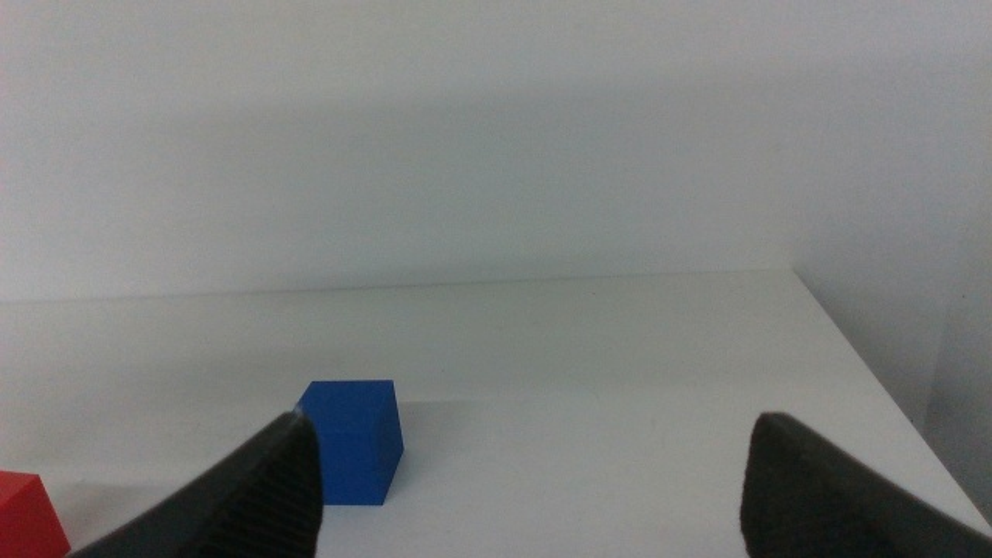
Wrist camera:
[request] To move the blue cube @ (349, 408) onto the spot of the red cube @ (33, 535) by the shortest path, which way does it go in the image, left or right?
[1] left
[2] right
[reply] 1
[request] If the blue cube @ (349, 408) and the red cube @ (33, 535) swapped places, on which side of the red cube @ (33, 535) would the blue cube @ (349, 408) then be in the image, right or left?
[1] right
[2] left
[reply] 2
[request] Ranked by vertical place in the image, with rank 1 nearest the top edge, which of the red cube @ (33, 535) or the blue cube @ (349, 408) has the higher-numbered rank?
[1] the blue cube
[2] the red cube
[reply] 2
